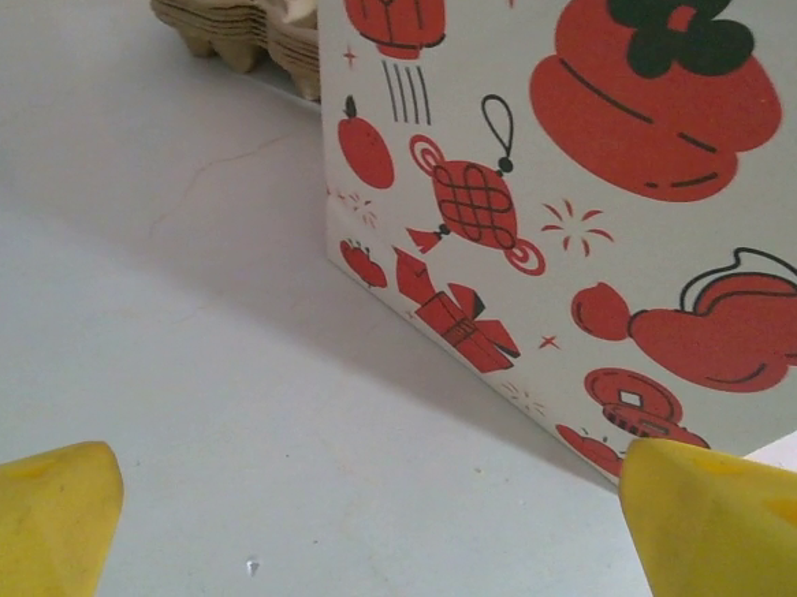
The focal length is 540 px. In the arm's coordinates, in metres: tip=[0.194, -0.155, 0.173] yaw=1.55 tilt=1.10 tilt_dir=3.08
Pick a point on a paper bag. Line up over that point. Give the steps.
Paper bag: at (566, 186)
Where the gripper would land: (343, 589)
Offset right in the image ≈ 0.061 m
Offset up in the image ≈ 0.086 m
Image right, in the arm's axes = (cos(yaw), sin(yaw)) = (cos(1.55), sin(1.55)) = (0.021, 1.000)
Image up, in the arm's axes = (-sin(yaw), cos(yaw)) = (-1.000, 0.021)
Move = offset right * image right + offset up * image up = 0.061 * (0.021, 1.000) + 0.086 * (-1.000, 0.021) = (-0.085, 0.063) m
New position = tip + move = (0.194, -0.155) + (-0.085, 0.063) = (0.109, -0.092) m
Distance to move = sqrt((-0.085)^2 + 0.063^2) = 0.106 m
Already lined up (within 0.02 m)? 0.106 >= 0.02, so no
